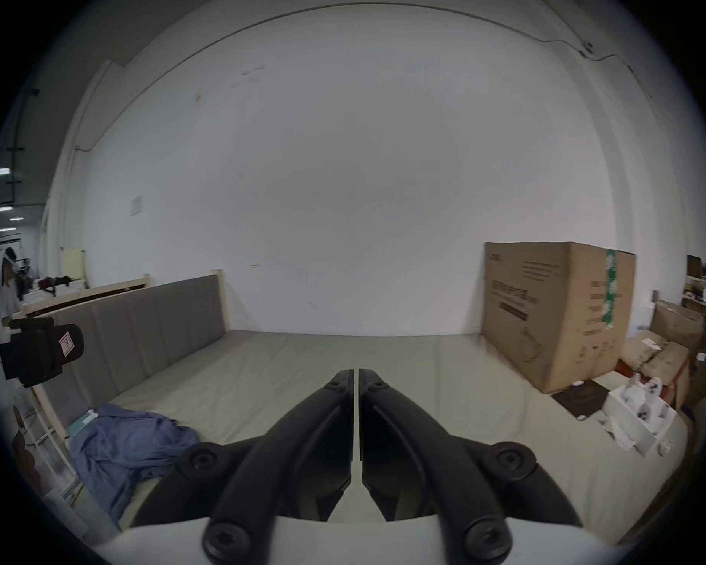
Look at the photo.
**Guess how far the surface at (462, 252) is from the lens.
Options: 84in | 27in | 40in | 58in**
40in

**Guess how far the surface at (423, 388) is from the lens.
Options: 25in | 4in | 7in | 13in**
25in

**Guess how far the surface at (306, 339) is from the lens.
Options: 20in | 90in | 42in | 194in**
42in

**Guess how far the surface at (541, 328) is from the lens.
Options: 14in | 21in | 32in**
21in

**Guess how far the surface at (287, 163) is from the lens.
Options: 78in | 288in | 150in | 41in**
41in

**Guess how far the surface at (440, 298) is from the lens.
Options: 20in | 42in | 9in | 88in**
42in

